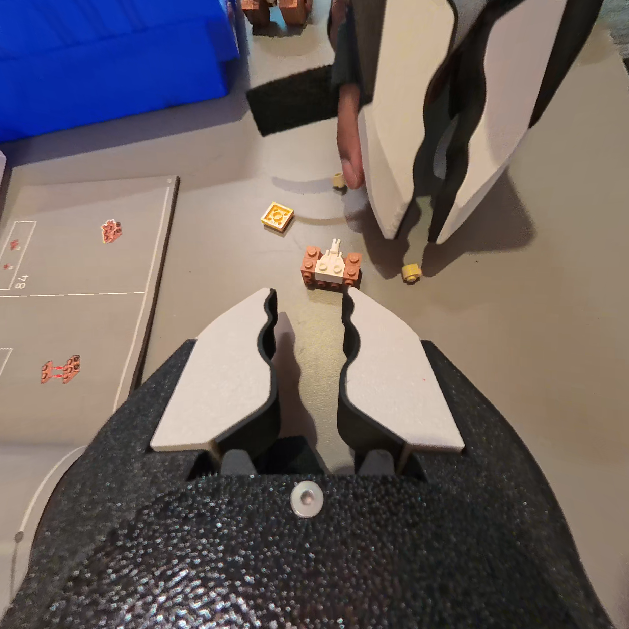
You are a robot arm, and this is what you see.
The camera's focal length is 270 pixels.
What's the depth of the spot at pixel (613, 467) in this frame? Give it in cm. Just the number.
12.5
Which of these is closer to the viewer: the spot at pixel (56, 524) or the spot at pixel (36, 214)?
spot at pixel (56, 524)
Determine the distance from the spot at pixel (613, 467) to the spot at pixel (409, 231). Give it in cm. Just the number.
15.0
which is nearer, the spot at pixel (256, 148) or the spot at pixel (409, 231)
spot at pixel (409, 231)
